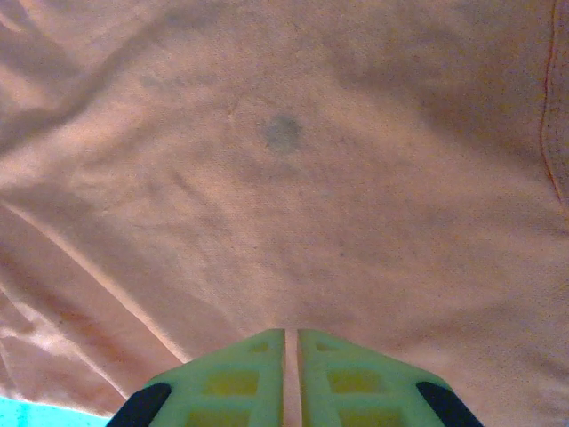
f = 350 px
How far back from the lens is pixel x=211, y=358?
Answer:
74 millimetres
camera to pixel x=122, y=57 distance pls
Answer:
213 millimetres
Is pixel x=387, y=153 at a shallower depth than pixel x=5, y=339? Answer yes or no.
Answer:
yes
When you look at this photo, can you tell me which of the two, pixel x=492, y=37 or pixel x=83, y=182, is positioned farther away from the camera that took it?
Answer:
pixel x=83, y=182
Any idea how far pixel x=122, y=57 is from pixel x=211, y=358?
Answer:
208 millimetres
